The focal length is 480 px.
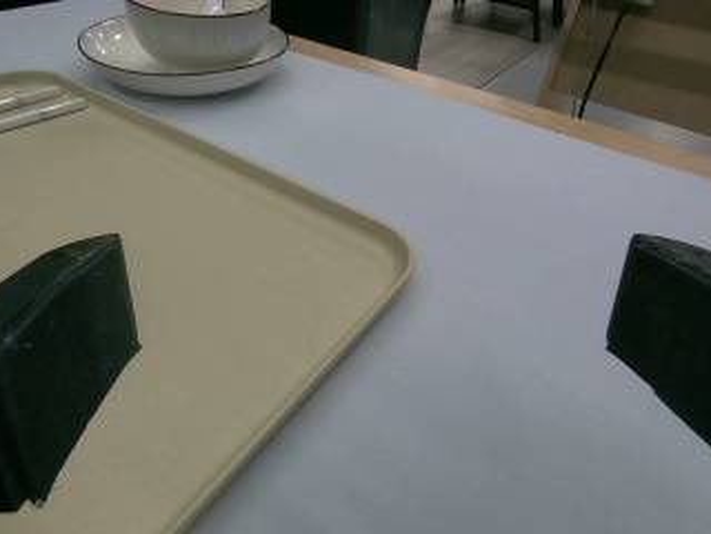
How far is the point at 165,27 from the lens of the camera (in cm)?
35.9

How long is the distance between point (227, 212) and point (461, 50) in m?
2.785

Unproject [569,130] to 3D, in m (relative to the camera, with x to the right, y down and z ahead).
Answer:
(0.206, -0.132, 0.468)

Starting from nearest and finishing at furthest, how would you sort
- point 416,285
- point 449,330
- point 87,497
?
1. point 87,497
2. point 449,330
3. point 416,285

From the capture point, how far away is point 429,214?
304 millimetres

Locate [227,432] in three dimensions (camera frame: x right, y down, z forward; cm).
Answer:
(-4.9, 6.3, 18.3)

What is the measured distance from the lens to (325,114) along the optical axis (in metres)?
0.400

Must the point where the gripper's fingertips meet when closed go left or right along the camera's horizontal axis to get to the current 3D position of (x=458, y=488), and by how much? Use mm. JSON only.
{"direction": "right", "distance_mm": 31}

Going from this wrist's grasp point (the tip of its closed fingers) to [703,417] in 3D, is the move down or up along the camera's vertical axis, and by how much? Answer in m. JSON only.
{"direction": "down", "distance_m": 0.017}

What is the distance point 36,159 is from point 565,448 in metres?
0.347

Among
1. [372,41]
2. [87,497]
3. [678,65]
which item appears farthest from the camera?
[372,41]

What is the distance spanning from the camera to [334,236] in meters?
0.274

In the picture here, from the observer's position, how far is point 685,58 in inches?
47.96

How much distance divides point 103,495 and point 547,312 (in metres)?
0.210

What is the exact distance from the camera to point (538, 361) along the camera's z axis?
0.730ft

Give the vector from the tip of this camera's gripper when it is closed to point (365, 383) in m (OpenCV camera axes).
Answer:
(-0.002, 0.043, 0.094)

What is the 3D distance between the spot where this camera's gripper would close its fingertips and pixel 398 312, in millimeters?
129

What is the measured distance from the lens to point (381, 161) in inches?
13.71

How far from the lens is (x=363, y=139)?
37.3 centimetres

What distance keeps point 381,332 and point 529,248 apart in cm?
11.5

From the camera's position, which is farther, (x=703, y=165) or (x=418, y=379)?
(x=703, y=165)

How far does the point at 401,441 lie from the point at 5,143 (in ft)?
1.081

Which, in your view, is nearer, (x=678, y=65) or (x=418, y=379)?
(x=418, y=379)

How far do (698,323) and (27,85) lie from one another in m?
0.472

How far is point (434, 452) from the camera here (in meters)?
0.185

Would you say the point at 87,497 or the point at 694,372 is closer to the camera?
the point at 694,372

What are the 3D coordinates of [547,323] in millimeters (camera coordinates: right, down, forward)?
(95, 28, 240)
